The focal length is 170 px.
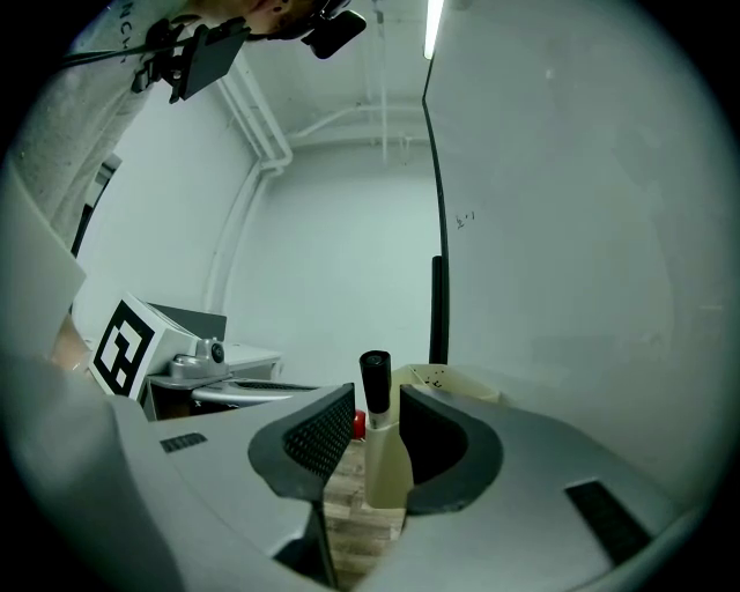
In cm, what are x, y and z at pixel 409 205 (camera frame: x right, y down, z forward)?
(42.9, -100.2, 181.1)

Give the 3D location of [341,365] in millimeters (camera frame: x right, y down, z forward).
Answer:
(-273, 654, 1519)

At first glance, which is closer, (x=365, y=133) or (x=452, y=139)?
(x=452, y=139)

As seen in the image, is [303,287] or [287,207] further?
[287,207]

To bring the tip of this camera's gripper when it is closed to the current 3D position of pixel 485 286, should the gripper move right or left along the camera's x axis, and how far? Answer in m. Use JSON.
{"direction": "right", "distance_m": 0.119}

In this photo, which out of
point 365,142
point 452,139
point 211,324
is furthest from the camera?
point 365,142

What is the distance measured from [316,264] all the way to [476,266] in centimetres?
170.4

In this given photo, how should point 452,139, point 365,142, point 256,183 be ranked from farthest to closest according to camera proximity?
point 365,142, point 256,183, point 452,139

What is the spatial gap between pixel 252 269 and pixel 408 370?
6.847 feet

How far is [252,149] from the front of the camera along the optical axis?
59.58 inches

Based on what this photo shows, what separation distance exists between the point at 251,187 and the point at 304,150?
105.6 centimetres

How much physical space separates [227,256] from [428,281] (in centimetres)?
207.4

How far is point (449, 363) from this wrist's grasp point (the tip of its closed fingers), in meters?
0.151

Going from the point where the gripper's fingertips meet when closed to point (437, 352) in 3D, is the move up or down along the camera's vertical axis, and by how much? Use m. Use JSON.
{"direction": "down", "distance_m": 0.029}

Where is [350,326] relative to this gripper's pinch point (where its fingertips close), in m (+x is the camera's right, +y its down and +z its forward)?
(-0.183, 0.242, 1.473)

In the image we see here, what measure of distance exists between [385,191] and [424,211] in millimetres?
519

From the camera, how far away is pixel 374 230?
1761 mm

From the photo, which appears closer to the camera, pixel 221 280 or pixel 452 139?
pixel 452 139

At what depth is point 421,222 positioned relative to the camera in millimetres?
1754

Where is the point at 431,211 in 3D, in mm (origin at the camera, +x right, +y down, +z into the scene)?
(668, -928, 1775)

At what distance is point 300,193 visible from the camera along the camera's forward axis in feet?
6.293

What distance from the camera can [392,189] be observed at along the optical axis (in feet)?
6.136

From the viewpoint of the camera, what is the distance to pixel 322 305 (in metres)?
1.625

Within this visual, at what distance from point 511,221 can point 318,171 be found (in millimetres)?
2573

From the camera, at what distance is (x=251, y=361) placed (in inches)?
44.52

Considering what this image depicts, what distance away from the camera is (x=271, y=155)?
159.9 cm

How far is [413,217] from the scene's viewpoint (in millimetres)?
1771
